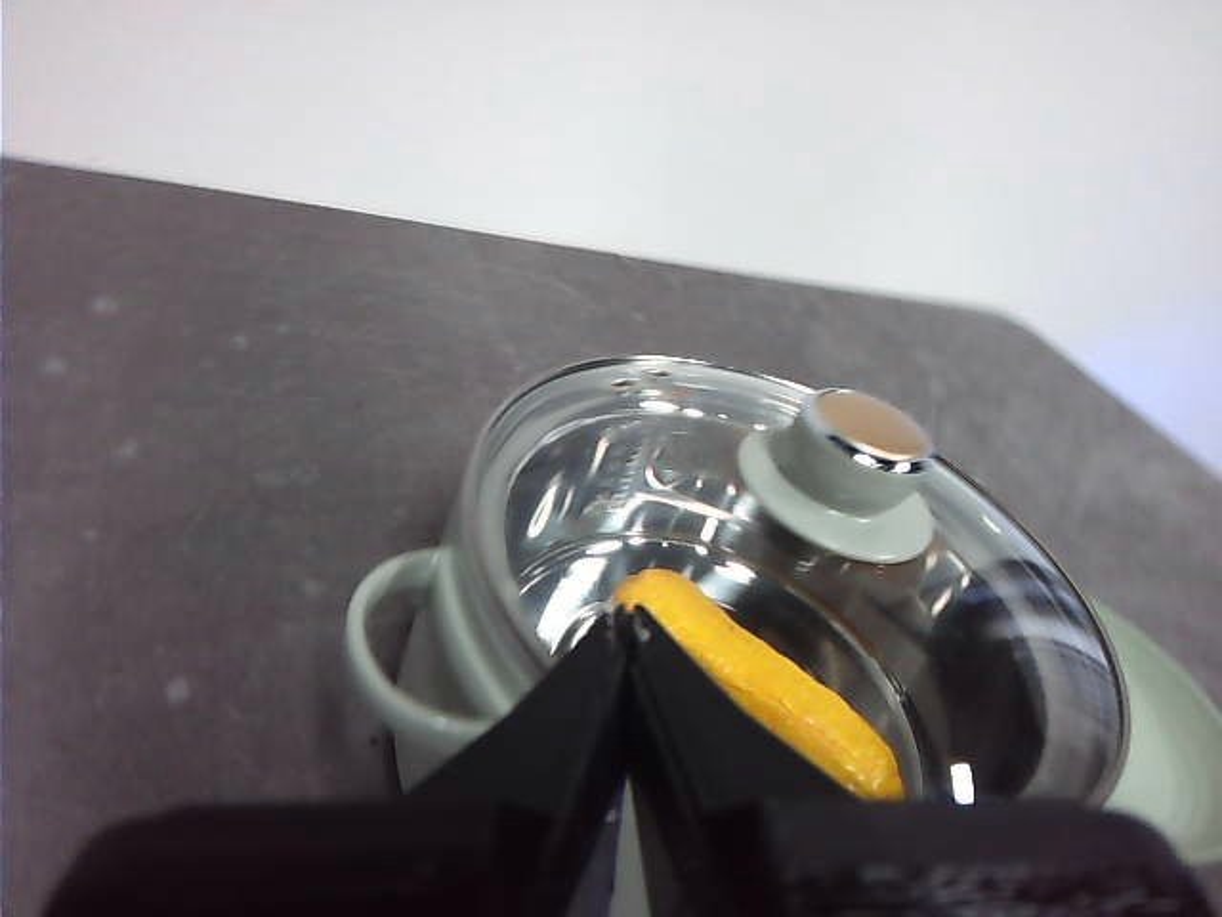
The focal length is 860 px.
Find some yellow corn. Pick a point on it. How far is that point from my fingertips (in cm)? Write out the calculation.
Where the fingertips would meet: at (624, 634), depth ≈ 13.3 cm
Yellow corn: at (774, 677), depth ≈ 30.3 cm
Forward = object depth − fingertip depth = 30.3 − 13.3 = 17.0 cm
Right of the fingertips ≈ 5.2 cm
Down from the fingertips ≈ 4.9 cm
Distance = √(forward² + right² + down²) = √(17.0² + 5.2² + 4.9²) = 18.4 cm
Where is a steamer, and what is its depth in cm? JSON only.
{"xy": [449, 660], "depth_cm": 25.6}
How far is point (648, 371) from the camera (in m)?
0.370
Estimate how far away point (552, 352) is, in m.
0.651
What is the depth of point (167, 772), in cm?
32.2
